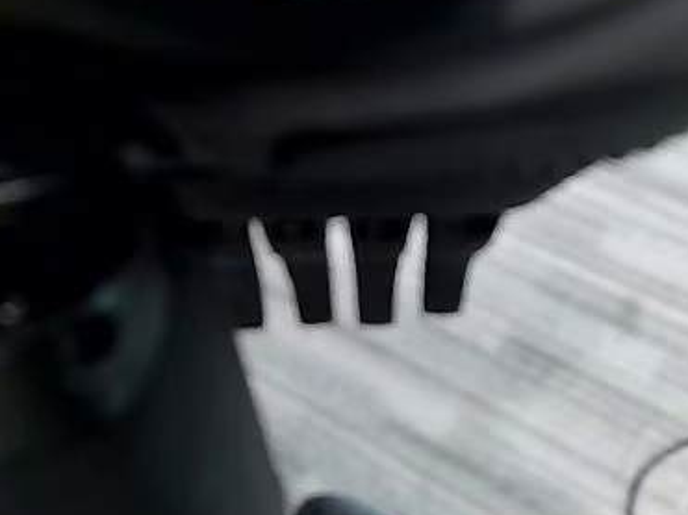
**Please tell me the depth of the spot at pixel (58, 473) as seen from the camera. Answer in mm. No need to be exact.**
64

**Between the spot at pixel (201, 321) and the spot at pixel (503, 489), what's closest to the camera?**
spot at pixel (201, 321)

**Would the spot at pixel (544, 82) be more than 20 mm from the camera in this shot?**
yes

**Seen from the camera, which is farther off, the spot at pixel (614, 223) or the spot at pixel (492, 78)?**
spot at pixel (614, 223)

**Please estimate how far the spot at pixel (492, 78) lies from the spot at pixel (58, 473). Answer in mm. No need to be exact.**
64

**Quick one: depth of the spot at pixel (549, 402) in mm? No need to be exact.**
511

